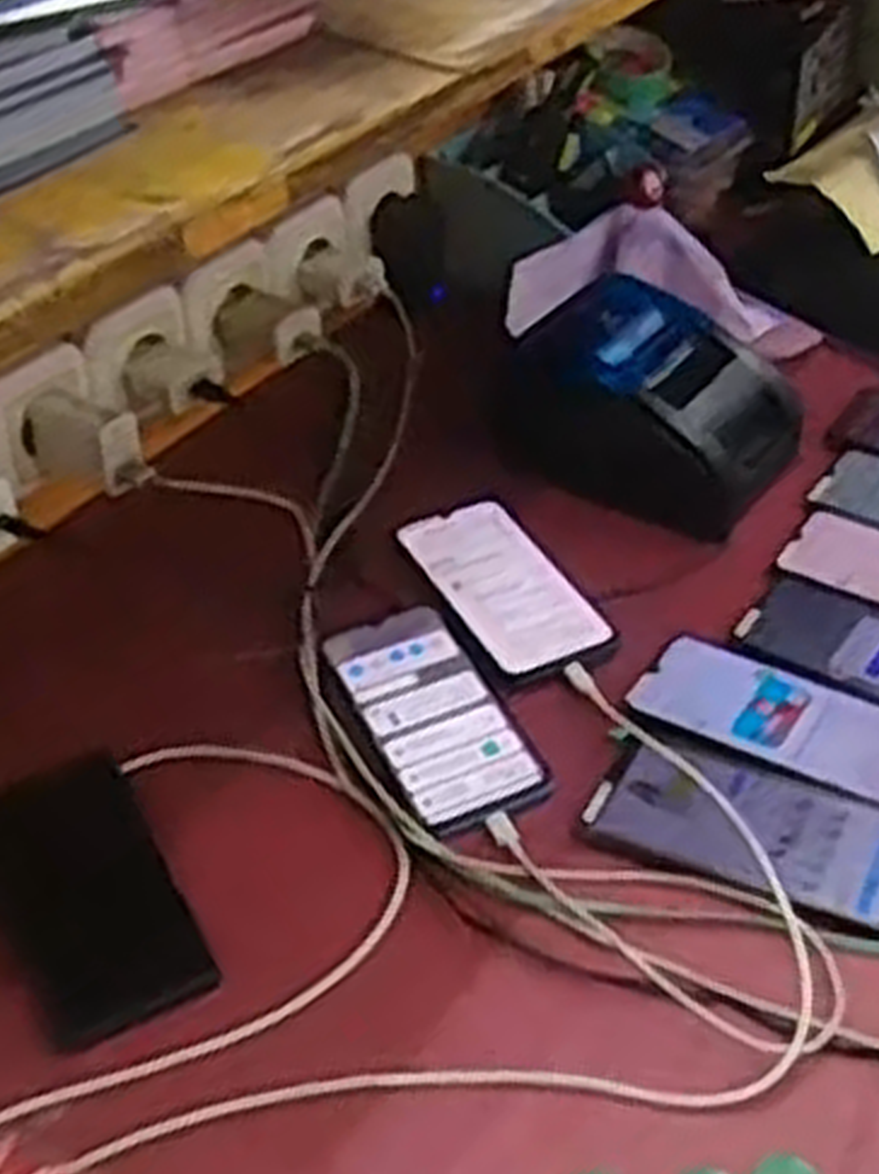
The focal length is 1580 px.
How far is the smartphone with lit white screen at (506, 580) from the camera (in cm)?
96.0
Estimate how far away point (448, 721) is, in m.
0.877
